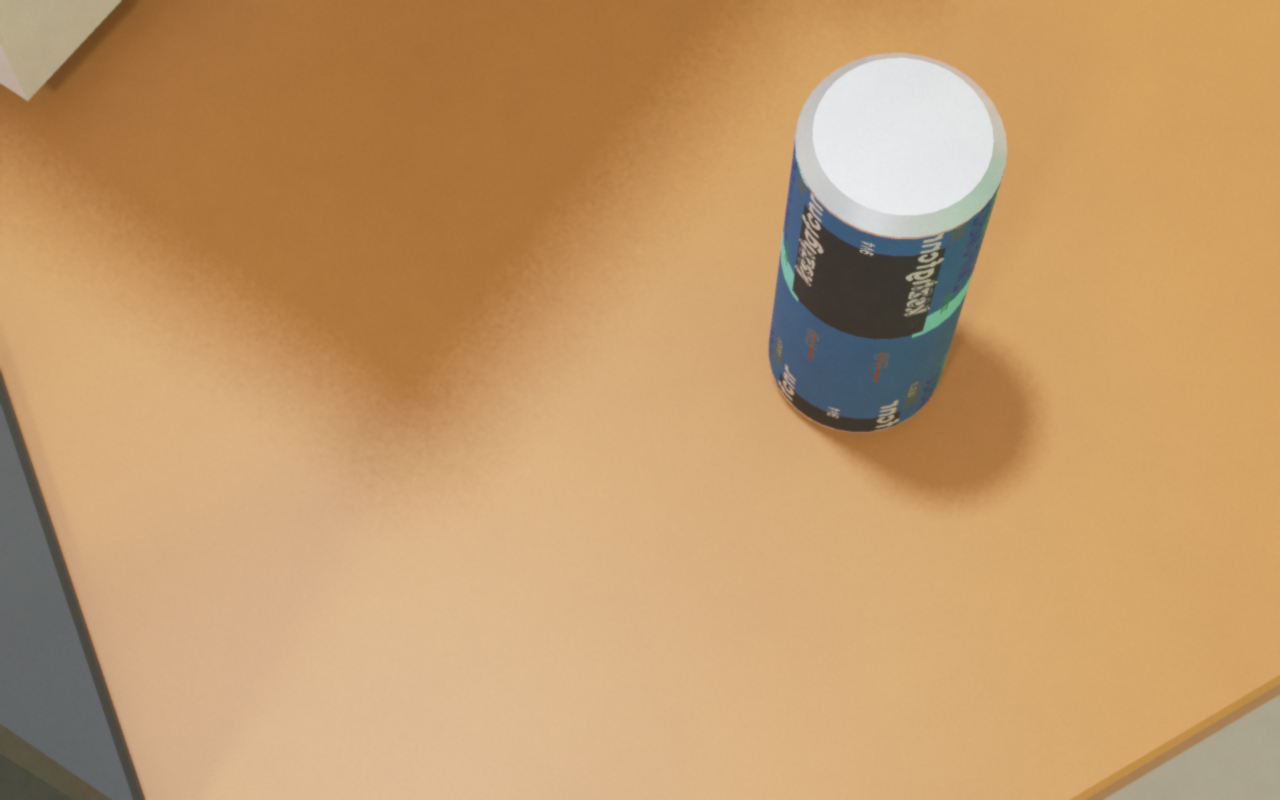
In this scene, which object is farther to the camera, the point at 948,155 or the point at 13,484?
the point at 13,484

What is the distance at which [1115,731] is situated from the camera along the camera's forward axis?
634 millimetres

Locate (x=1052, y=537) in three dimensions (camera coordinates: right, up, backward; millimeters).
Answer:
(121, -40, -657)

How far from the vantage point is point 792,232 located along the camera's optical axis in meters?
0.587

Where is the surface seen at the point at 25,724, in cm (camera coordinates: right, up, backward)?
(-17.1, -9.0, -62.2)

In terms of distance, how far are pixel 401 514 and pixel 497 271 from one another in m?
0.084

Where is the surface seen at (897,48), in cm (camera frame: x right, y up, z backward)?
(8.3, 11.4, -72.3)

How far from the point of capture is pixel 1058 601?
2.129 feet

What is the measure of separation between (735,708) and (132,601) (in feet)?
0.582

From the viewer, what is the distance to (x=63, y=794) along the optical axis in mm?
485

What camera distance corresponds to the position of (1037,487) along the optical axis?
0.663m

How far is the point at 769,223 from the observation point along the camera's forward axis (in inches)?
27.47

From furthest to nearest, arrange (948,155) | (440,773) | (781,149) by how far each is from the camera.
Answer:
(781,149), (440,773), (948,155)

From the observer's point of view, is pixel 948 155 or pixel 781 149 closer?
pixel 948 155

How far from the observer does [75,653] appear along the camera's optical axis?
0.630 m

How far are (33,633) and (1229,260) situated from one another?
0.376m

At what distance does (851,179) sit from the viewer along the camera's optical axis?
551 mm

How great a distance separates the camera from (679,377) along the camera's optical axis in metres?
0.677

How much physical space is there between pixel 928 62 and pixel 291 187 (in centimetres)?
22.9

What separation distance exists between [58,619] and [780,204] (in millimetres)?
252

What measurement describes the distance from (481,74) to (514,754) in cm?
22.3

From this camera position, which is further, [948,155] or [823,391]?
[823,391]

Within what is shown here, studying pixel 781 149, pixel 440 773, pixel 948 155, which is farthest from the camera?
pixel 781 149
